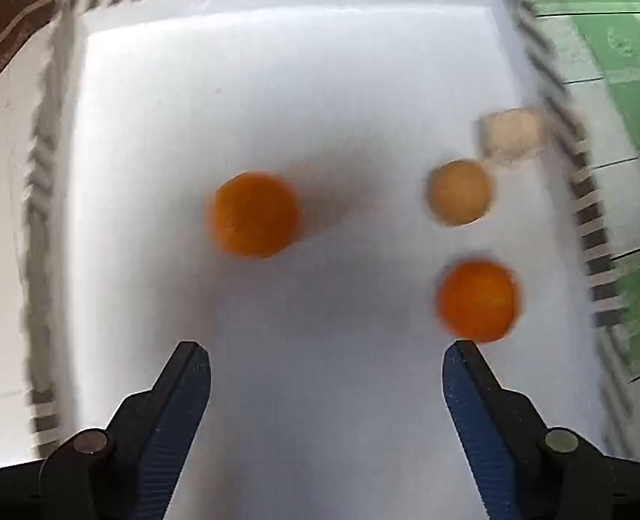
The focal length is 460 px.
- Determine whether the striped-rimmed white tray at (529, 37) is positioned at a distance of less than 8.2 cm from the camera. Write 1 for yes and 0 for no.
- 0
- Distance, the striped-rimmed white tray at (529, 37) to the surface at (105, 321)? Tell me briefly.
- approx 22.9 cm
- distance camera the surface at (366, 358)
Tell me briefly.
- Approximately 18.0 cm.
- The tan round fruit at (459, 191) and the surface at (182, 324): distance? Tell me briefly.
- Around 12.1 cm.
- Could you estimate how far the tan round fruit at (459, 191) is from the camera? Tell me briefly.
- Around 17.2 cm.
